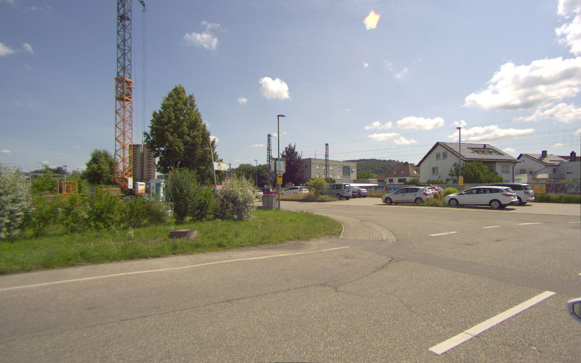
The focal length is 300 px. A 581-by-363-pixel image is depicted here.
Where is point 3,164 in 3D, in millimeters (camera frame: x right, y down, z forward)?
(-9119, -586, 9394)

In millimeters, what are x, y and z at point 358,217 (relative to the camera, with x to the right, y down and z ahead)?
(3582, 1787, 16274)

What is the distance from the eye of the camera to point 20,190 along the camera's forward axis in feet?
30.6

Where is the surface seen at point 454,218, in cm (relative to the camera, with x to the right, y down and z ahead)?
(808, 167, 1490)

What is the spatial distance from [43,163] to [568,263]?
47.9 ft

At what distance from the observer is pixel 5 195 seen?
8.90 metres

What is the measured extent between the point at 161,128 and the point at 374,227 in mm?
22920

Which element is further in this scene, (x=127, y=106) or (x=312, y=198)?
(x=127, y=106)

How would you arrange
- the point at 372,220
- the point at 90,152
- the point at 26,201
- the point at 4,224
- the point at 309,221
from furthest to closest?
the point at 90,152 > the point at 372,220 > the point at 309,221 > the point at 26,201 > the point at 4,224

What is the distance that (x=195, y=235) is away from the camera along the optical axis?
8891 mm

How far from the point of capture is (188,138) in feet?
96.7

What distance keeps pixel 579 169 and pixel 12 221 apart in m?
80.8

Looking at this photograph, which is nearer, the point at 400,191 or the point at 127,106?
the point at 400,191

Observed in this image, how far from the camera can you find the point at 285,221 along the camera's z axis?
13.1 meters

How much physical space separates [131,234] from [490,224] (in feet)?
43.8

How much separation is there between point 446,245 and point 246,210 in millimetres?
8846

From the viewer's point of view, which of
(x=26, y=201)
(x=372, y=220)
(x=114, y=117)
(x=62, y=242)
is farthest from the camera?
(x=114, y=117)

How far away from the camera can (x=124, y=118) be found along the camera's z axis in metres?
35.2

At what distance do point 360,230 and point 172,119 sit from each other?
23113 mm

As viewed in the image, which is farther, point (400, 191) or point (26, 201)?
point (400, 191)

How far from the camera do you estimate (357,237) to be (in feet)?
31.2

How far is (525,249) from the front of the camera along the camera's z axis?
7459 millimetres

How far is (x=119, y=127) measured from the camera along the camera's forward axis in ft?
116
